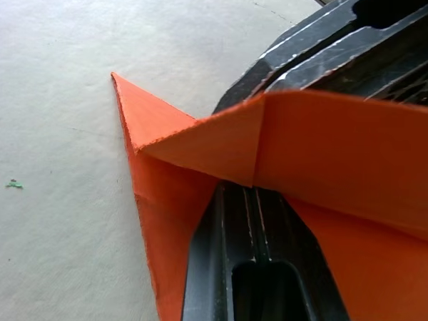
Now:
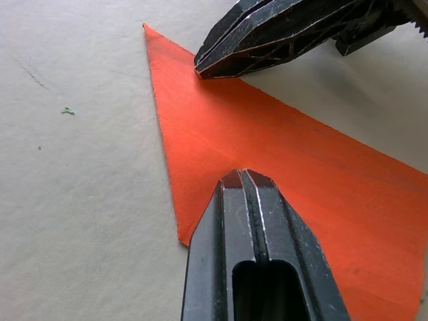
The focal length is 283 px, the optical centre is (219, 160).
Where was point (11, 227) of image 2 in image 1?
out of view
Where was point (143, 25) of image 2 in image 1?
[112, 73]
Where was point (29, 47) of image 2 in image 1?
out of view
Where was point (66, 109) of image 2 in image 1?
[12, 181]
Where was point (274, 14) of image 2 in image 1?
moved
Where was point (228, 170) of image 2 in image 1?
hidden
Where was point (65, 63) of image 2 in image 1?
[14, 119]
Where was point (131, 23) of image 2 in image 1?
[98, 68]
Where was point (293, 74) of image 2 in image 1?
hidden
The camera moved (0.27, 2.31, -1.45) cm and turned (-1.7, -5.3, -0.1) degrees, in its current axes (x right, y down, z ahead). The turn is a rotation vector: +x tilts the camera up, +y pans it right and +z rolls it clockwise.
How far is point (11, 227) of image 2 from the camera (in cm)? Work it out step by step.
In image 1: out of view, so can't triangulate
Estimated depth ≈ 8.8 cm
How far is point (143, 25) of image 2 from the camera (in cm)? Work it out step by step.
In image 1: (112, 73)
Lens distortion: small
Corrected for the turn = (112, 73) rotated by (1.7, 5.3, 0.1) degrees = (140, 66)
Disparity in y = 66 − 25 = 41 px
Pixels from centre = 66 − 160 = -94 px
Depth = (focal length × move down − pixels from centre × move ahead) ÷ disparity = (283 × 2.31 − (-94) × (-1.45)) ÷ 41 = (653.73 − 136.3) ÷ 41 = 517.43 ÷ 41 = 12.6 cm
